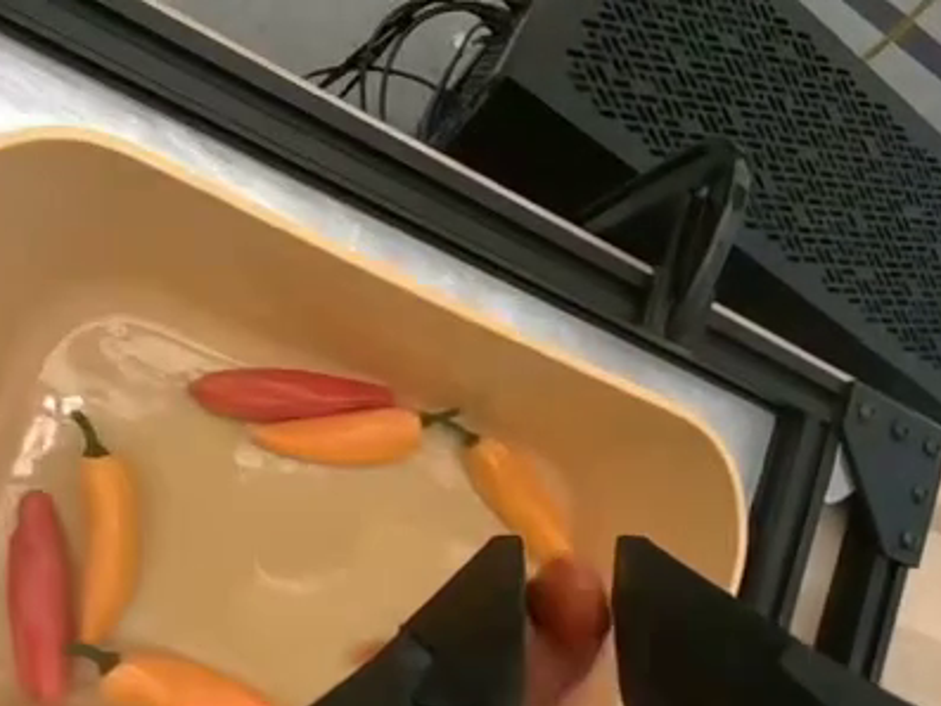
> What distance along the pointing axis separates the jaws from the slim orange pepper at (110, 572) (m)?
Around 0.086 m forward.
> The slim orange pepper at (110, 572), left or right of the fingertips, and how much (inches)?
4.6 in to the left, approximately.
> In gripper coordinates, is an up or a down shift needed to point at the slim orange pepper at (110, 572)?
The gripper should go down.
